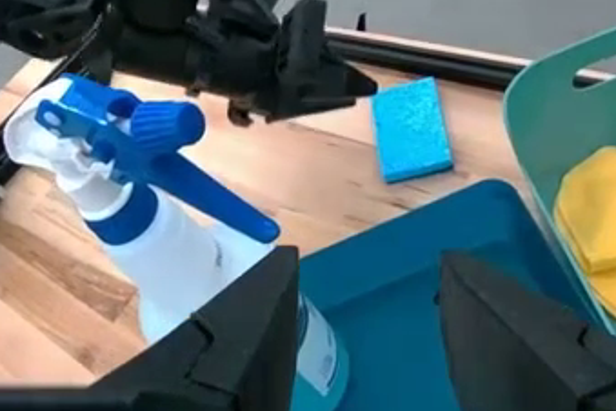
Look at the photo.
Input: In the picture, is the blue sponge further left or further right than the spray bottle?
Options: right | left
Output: right
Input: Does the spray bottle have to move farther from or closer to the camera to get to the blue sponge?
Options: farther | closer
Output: farther
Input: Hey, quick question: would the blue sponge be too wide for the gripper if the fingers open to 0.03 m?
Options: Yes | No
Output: Yes
